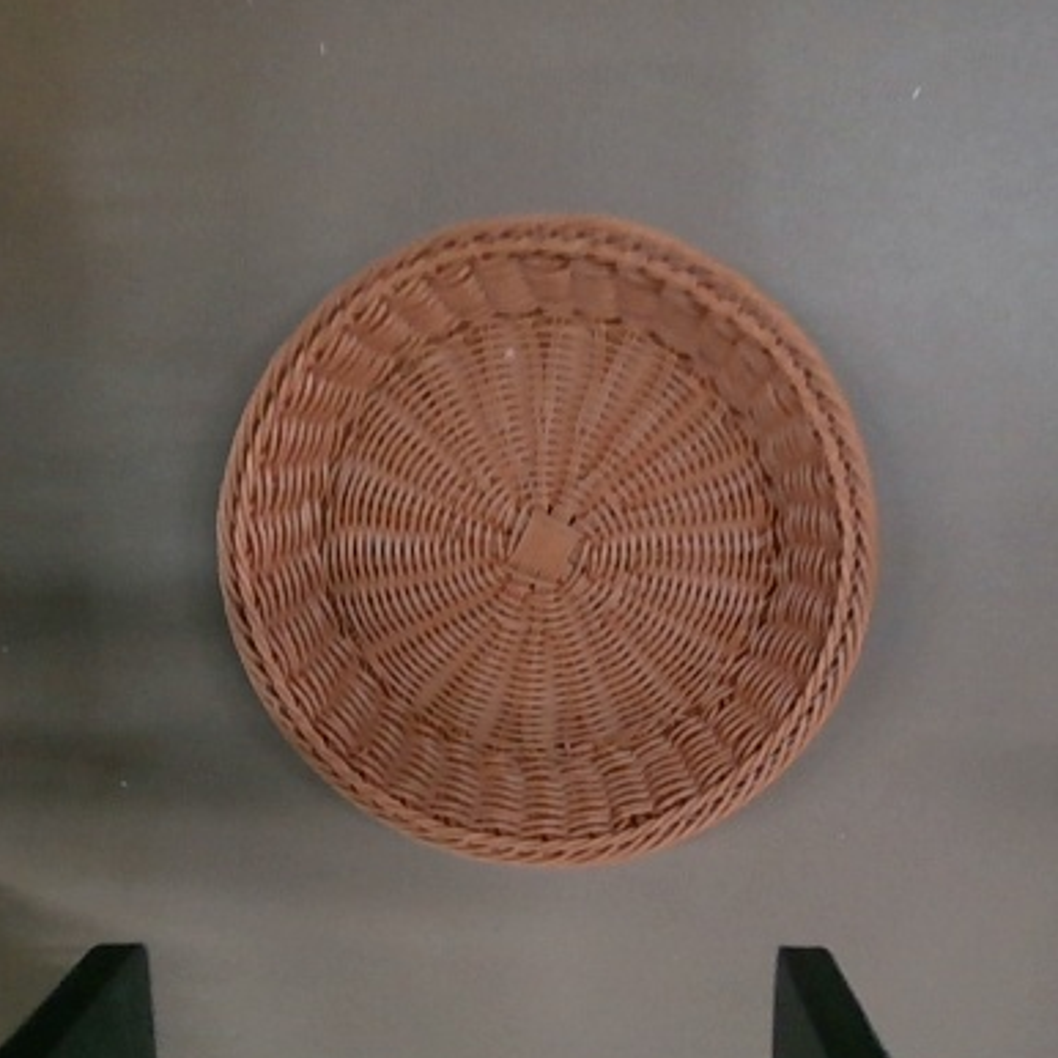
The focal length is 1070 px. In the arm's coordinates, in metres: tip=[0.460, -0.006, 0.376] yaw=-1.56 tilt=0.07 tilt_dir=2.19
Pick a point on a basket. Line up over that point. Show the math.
Basket: pixel (544, 535)
Spot straight below the gripper: (565, 576)
Error right in the image ≈ -0.010 m
Error up in the image ≈ 0.020 m
Image right, in the arm's axes = (cos(yaw), sin(yaw)) = (cos(-1.56), sin(-1.56)) = (0.011, -1.000)
Image up, in the arm's axes = (-sin(yaw), cos(yaw)) = (1.000, 0.011)
Move = error right · image right + error up · image up = -0.010 · (0.011, -1.000) + 0.020 · (1.000, 0.011) = (0.020, 0.010) m
Goal = tip + move = (0.460, -0.006) + (0.020, 0.010) = (0.480, 0.004) m
Length of the move = √(0.020² + 0.010²) = 0.022 m
Lined up to begin with (within 0.02 m)? 0.022 ≥ 0.02, so no
